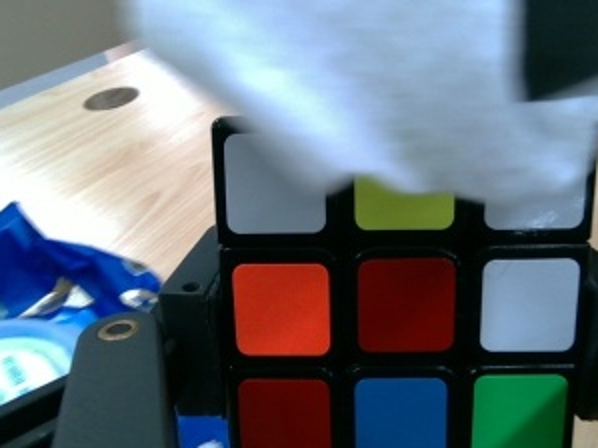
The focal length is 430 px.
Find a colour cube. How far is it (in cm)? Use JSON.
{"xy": [401, 319], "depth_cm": 7.3}
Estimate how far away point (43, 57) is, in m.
1.37
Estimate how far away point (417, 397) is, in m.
0.07
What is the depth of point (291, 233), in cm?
7.2
